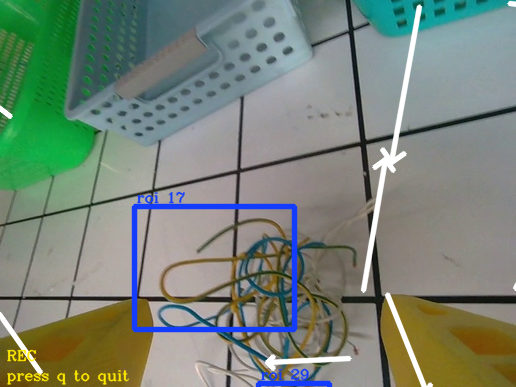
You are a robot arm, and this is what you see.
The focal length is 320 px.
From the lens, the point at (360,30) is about 24.2 centimeters away.
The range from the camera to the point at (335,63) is 24.5 centimeters.
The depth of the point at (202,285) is 24.3 centimeters.
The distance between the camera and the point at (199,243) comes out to 25.8 centimeters.
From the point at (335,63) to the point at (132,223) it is 23.1 centimeters.
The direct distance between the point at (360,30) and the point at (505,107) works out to 11.8 centimeters.
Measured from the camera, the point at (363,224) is 19.6 centimeters away.
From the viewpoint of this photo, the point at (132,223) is 30.8 centimeters away.
